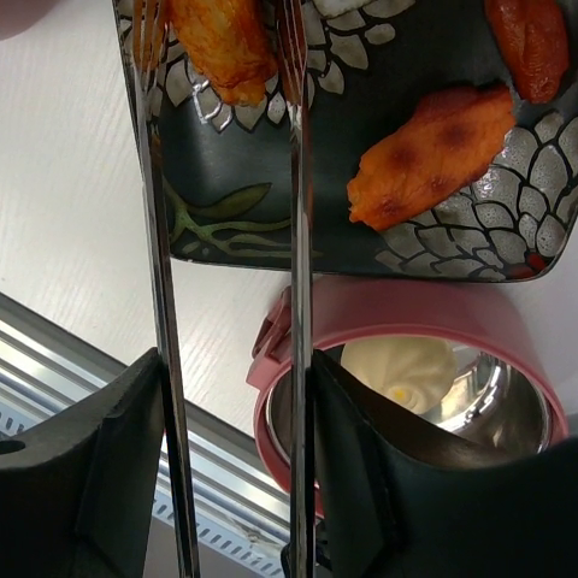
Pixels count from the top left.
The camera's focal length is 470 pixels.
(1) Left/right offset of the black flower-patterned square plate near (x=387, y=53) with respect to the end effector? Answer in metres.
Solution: 0.062 metres right
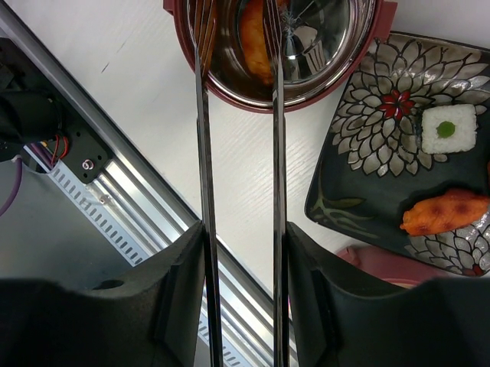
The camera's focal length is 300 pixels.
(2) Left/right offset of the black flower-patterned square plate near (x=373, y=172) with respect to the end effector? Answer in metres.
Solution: 0.129 metres right
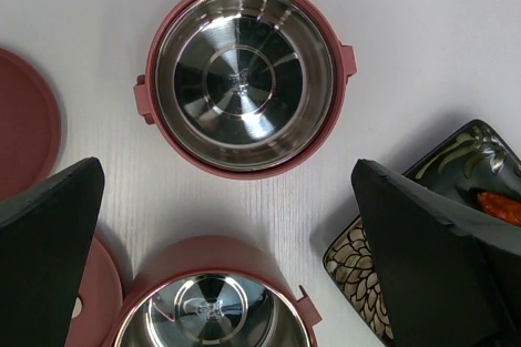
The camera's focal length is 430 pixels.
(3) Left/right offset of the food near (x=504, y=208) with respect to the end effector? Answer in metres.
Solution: 0.235 metres right
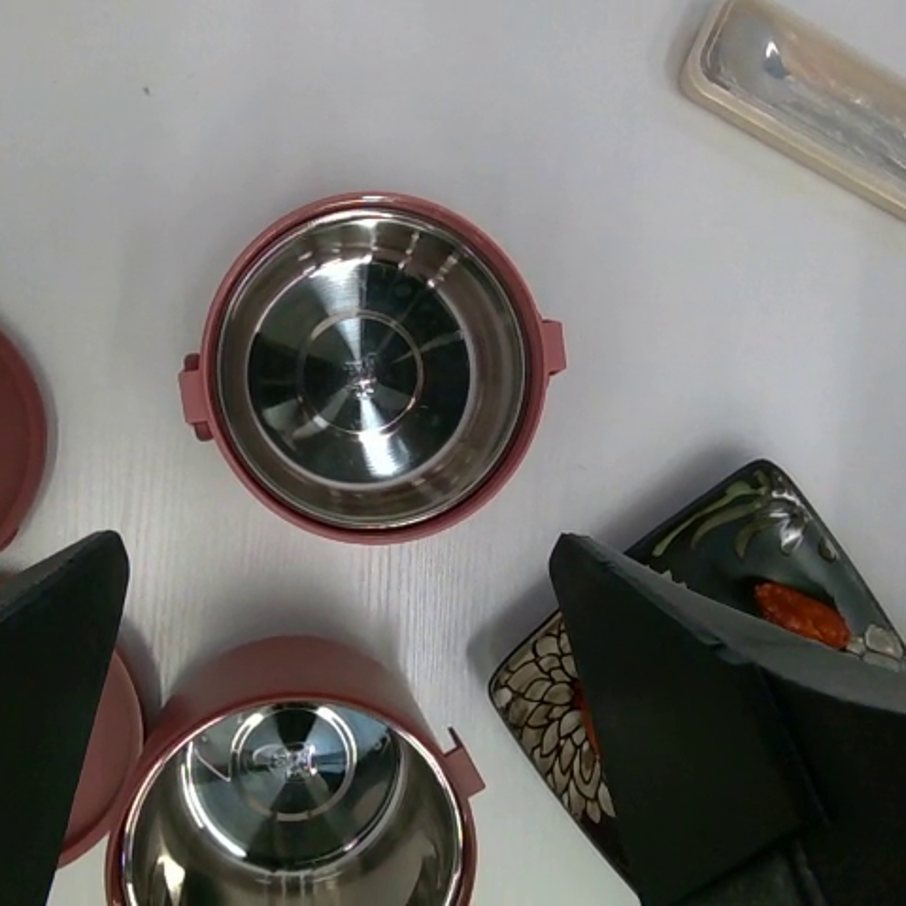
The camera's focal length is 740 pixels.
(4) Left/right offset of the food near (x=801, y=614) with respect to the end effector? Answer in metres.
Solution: 0.231 metres right
